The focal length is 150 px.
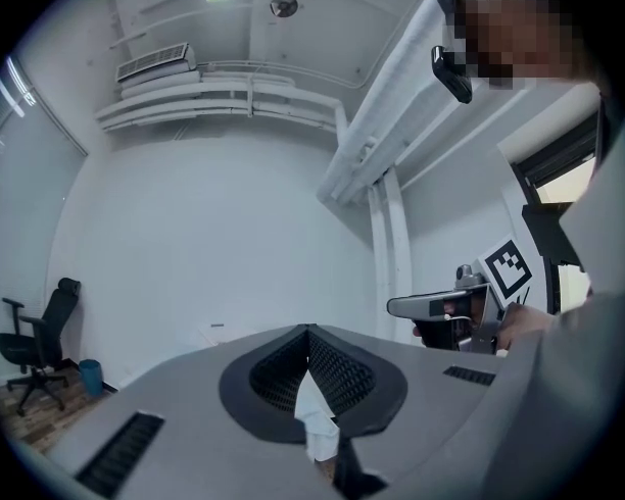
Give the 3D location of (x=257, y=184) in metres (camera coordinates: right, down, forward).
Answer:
(-0.459, -0.561, 1.199)

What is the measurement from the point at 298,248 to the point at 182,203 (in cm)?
103.4

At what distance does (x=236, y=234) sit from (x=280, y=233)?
12.97 inches

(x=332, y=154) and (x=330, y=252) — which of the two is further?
(x=332, y=154)

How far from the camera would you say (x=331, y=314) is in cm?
110.6

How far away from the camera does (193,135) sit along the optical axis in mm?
1145

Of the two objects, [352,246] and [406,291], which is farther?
[352,246]

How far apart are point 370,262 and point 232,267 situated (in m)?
1.108

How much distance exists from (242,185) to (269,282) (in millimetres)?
831

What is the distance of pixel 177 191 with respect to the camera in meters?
0.995

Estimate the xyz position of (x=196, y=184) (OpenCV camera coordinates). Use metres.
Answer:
(-0.980, -0.565, 1.054)

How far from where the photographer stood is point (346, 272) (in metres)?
1.220

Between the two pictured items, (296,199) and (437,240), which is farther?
(296,199)

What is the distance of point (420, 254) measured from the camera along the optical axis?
89.6cm

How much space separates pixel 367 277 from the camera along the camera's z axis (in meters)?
1.261

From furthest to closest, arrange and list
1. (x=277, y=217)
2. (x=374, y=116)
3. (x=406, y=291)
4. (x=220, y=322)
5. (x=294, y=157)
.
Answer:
(x=294, y=157) > (x=277, y=217) > (x=220, y=322) > (x=406, y=291) > (x=374, y=116)

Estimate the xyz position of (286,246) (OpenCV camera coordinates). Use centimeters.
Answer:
(-19.5, -2.7, 113.9)

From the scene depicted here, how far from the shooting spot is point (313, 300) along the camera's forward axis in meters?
1.096

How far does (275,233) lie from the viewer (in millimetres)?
1140

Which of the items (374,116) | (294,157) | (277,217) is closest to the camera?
(374,116)

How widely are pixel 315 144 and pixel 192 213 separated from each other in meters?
1.391

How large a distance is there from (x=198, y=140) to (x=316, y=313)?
199.6 centimetres

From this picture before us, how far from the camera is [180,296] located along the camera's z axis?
2.784 feet
